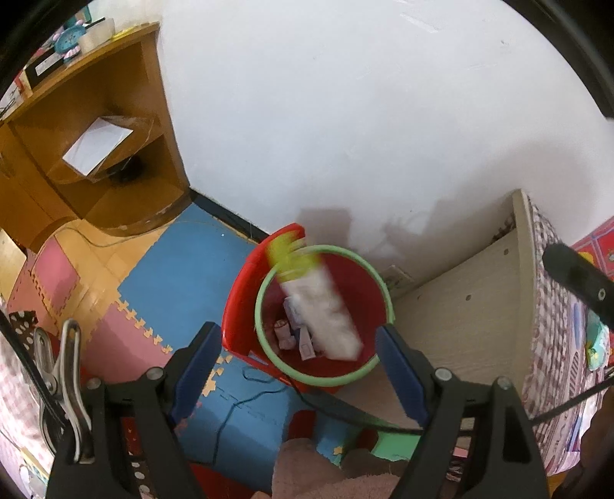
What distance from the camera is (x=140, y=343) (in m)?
0.730

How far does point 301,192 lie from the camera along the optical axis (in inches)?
22.60

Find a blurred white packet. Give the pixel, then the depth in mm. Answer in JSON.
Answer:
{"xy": [322, 307], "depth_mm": 418}

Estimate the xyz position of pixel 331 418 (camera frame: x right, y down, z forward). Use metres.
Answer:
(0.129, 0.592, 0.746)

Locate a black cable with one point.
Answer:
(243, 402)

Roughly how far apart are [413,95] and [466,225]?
0.872ft

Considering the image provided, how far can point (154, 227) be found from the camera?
886 millimetres

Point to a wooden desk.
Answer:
(88,161)

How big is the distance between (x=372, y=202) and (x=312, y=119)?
213 millimetres

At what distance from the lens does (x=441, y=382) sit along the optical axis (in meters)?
0.063

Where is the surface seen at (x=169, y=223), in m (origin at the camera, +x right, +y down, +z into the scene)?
(-0.565, -0.173, 0.926)

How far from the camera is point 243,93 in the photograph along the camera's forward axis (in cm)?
38.6

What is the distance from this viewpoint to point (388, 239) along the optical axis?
0.538 meters

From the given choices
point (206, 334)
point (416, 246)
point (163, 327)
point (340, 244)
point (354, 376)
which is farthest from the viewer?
point (163, 327)

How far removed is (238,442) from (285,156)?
3.076 ft

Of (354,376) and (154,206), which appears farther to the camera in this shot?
(154,206)

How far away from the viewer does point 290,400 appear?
2.478 feet

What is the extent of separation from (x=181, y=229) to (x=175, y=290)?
269 millimetres

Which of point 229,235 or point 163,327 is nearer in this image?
point 163,327

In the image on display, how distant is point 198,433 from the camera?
25.55 inches
